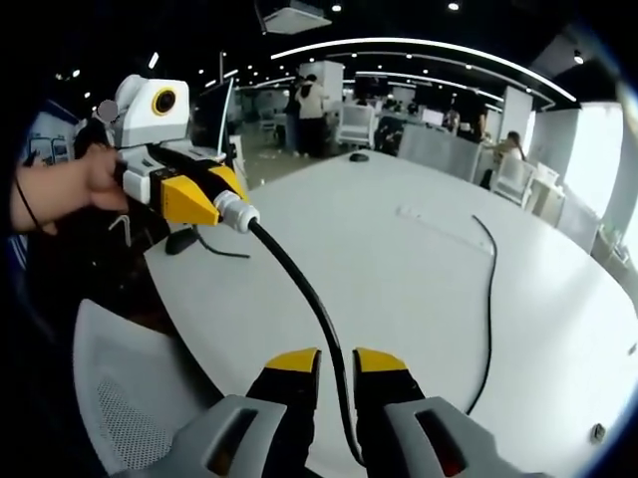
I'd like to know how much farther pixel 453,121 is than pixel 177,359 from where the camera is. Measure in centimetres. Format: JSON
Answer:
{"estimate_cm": 211.2}
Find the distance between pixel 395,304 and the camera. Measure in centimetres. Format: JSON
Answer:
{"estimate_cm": 33.2}
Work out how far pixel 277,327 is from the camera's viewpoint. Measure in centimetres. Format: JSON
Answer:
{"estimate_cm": 29.6}
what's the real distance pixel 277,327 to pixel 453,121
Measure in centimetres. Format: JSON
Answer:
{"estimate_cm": 347.3}
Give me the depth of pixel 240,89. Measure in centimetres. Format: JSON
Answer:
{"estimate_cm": 368.9}
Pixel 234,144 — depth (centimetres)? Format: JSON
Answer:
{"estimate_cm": 66.3}
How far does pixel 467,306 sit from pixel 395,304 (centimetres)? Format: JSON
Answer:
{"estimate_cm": 14.6}
